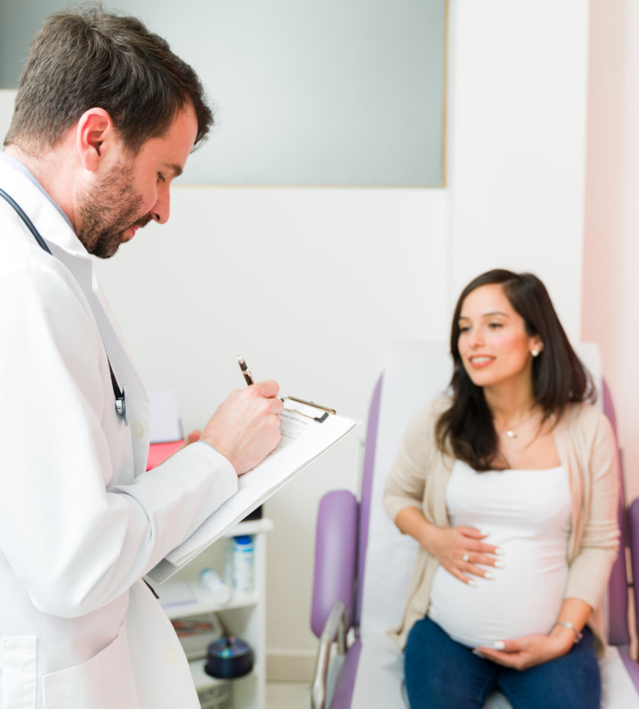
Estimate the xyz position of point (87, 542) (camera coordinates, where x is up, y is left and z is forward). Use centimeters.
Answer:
(-16, 20, 57)

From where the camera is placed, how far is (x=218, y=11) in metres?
1.89

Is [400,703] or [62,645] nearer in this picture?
[62,645]

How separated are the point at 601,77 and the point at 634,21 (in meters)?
0.17

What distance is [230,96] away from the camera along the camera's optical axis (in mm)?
1912

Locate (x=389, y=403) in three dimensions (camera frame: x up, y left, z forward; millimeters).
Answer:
(-115, -165, 1539)

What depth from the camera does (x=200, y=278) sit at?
1.95m

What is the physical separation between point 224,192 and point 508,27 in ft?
2.89

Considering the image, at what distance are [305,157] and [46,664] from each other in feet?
5.17

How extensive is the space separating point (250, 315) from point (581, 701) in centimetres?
129

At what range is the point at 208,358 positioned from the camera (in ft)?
6.45

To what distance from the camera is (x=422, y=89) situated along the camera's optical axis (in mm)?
1893

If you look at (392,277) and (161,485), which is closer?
(161,485)

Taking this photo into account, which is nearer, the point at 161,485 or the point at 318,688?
the point at 161,485

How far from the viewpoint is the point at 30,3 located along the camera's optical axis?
6.22 feet

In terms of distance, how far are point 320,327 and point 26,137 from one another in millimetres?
1290

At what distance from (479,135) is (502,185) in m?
0.14

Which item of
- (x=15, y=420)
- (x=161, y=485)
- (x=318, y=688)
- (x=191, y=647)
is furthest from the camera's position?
(x=191, y=647)

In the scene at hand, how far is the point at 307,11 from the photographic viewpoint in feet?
6.18

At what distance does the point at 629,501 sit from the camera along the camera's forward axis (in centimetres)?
185

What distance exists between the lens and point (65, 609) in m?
0.60

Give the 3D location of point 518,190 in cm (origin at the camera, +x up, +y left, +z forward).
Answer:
(42, -51, 169)

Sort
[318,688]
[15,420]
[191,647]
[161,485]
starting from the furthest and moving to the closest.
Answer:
1. [191,647]
2. [318,688]
3. [161,485]
4. [15,420]
